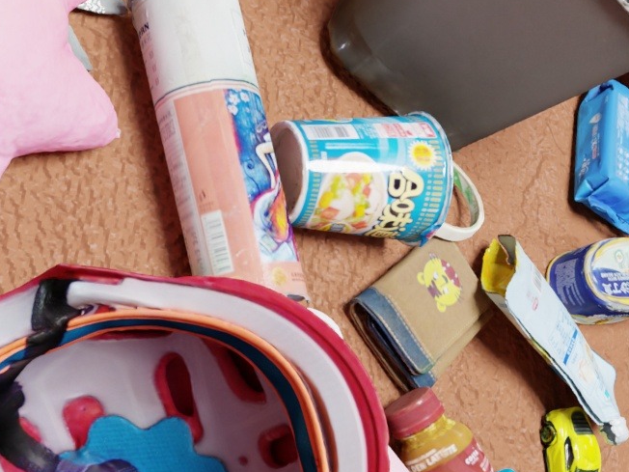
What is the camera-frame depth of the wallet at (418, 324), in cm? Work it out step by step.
Edge pixels: (371, 352), (477, 278)
Physical size across the line of sight ≈ 9.8 cm
Apparent size = sqrt((477 - 371)^2 + (352 - 278)^2) = 129 px
Focal length ≈ 890 px
Depth = focal length * physical size / apparent size = 890 * 9.8 / 129 = 67.6 cm
